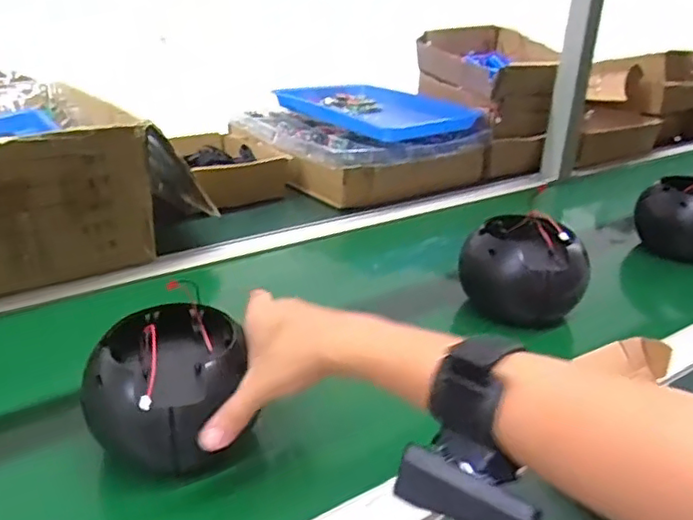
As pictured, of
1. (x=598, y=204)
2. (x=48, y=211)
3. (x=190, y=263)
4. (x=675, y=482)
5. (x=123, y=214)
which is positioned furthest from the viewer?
(x=598, y=204)

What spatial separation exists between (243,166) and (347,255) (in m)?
0.224

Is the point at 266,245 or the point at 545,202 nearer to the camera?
the point at 266,245

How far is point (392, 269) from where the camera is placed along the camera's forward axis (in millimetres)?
1034

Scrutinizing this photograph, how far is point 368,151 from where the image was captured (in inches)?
37.06

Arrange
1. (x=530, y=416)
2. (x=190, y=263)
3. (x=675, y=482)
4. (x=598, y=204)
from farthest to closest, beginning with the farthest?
(x=598, y=204) > (x=190, y=263) > (x=530, y=416) > (x=675, y=482)

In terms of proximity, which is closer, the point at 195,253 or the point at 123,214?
the point at 123,214

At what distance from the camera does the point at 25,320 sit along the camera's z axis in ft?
2.626

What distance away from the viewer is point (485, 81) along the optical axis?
3.413ft

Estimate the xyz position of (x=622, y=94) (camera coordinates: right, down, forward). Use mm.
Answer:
(570, -343, 1304)

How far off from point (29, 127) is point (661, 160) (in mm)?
1263

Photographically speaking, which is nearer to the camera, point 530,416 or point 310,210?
point 530,416

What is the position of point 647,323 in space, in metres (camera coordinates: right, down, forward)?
(0.434, 0.092, 0.912)

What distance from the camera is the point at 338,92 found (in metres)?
1.216

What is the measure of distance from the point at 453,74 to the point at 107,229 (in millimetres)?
679

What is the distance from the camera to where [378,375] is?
0.325 meters

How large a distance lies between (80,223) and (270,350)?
0.413 m

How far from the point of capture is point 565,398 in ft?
0.936

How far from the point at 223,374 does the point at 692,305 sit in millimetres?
740

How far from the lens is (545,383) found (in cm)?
29.3

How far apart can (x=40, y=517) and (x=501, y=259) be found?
0.664 m

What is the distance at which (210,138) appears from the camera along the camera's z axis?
3.637 ft

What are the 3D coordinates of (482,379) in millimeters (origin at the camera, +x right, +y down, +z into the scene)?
(63, 56, 290)
